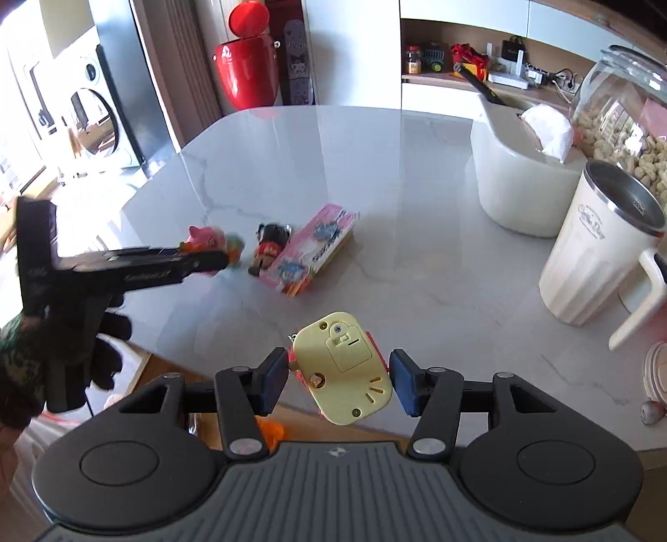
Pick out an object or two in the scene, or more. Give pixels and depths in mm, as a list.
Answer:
- yellow toy [344,369]: 125 mm
- figurine [269,248]: 302 mm

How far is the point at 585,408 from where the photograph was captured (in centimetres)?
19.4

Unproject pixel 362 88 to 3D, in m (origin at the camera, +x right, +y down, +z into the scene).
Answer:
(0.121, -0.960, 1.347)

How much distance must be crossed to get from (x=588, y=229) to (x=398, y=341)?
18.5cm

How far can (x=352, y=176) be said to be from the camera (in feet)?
1.37

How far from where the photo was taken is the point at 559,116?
254 millimetres

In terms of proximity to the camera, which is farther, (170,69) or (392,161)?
(170,69)

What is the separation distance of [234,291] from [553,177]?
1.137ft

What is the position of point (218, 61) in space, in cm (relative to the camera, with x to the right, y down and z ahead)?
(-51.4, -93.7, 101.4)

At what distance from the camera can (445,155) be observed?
44.7cm

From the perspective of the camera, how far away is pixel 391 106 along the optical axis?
1.38 m

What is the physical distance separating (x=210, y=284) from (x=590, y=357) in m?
0.40

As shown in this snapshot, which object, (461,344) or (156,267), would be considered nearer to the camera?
(156,267)

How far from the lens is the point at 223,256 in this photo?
26.6cm

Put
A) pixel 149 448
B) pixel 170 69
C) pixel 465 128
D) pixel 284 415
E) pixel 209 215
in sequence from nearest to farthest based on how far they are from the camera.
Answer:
pixel 149 448, pixel 284 415, pixel 209 215, pixel 465 128, pixel 170 69

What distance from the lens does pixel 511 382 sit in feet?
0.25

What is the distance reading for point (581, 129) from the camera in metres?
0.25

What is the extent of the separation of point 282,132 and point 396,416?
52.3 centimetres
